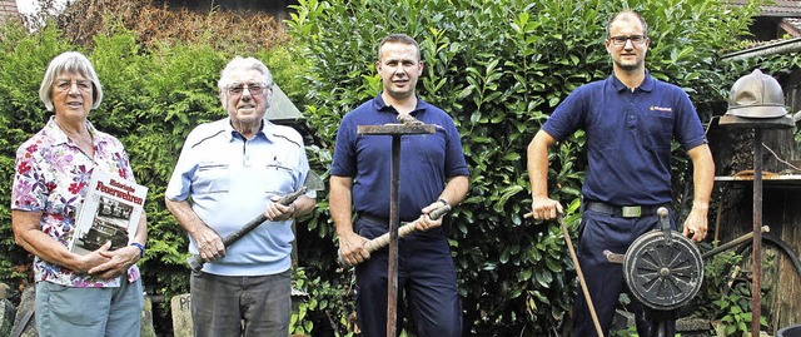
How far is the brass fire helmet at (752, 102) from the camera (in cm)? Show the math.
Edges: (719, 119), (796, 119)
True size ≈ 33.5 cm
Size in the image = 796 − 719 = 77 px
Focal length ≈ 720 px
Depth = focal length × true size / size in the image = 720 × 33.5 / 77 = 313.2 cm
